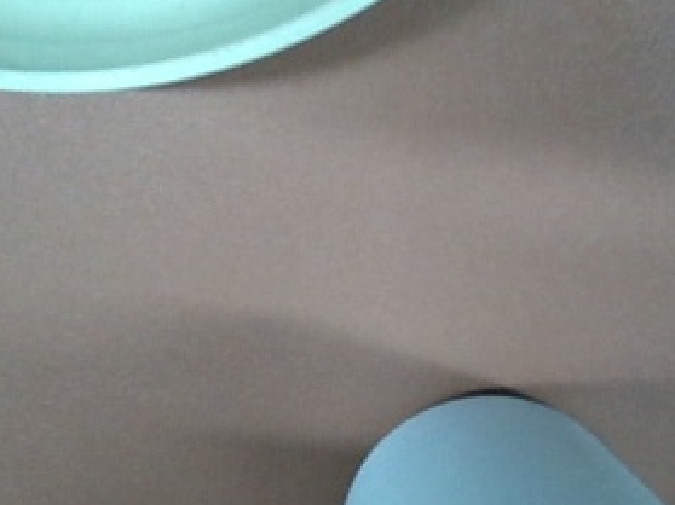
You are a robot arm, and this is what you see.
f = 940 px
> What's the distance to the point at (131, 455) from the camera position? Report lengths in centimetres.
Roughly 19.5 cm from the viewpoint.
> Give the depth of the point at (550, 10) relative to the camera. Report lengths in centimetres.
I'd say 16.4 cm.
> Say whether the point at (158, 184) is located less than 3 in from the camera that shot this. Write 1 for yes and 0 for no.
0
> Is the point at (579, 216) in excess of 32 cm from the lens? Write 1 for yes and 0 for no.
0
